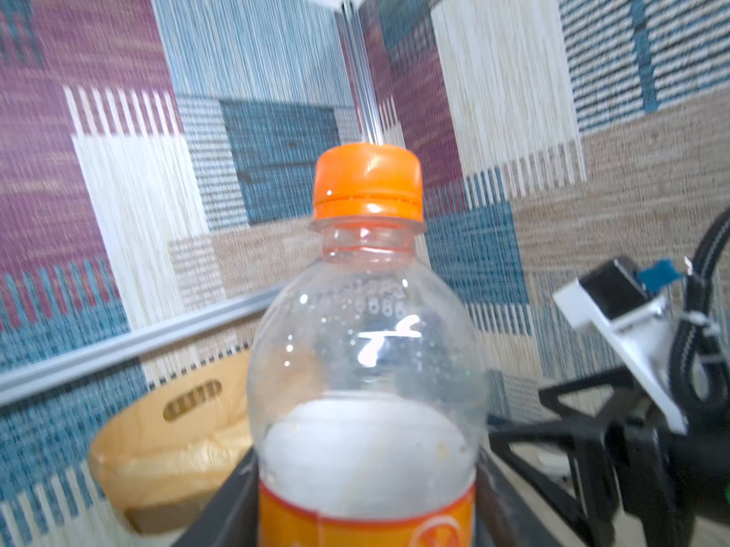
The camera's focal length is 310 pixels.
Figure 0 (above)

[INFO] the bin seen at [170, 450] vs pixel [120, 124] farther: Pixel [120, 124]
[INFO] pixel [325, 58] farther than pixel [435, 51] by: 9.7 centimeters
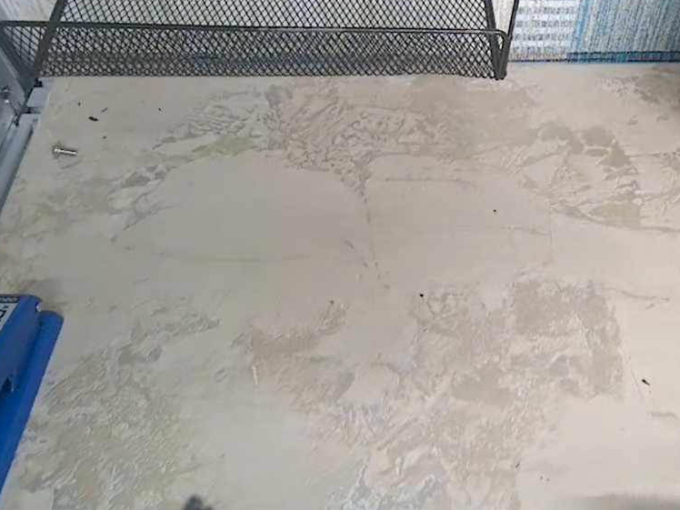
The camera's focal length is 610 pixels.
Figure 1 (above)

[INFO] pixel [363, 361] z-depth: 40.7 centimeters
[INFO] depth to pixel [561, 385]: 38.3 centimeters
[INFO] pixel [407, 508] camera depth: 36.0 centimeters
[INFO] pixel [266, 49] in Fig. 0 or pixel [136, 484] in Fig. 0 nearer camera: Pixel [136, 484] in Fig. 0
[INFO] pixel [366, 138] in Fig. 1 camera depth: 50.8 centimeters
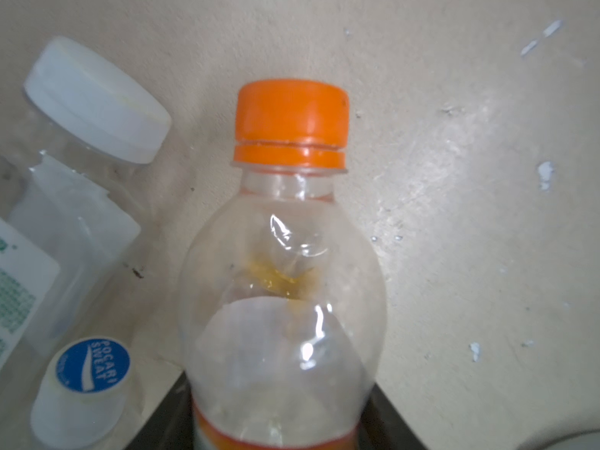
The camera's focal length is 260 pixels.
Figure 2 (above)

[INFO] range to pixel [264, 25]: 10.0 centimeters
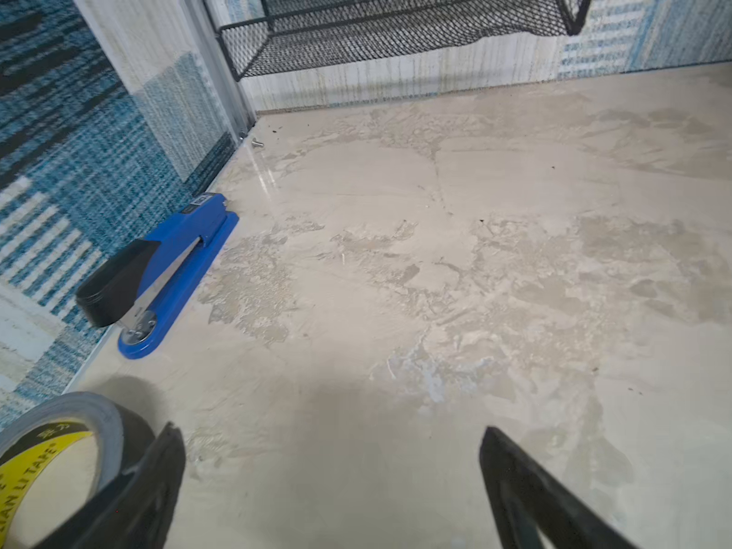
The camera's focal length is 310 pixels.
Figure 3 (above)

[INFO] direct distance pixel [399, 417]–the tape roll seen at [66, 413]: 19.5 centimeters
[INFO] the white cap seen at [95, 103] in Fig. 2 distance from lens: 6.7 centimeters
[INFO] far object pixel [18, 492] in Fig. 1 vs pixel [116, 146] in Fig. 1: Pixel [116, 146] in Fig. 1
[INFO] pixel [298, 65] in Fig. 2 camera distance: 10.3 centimeters
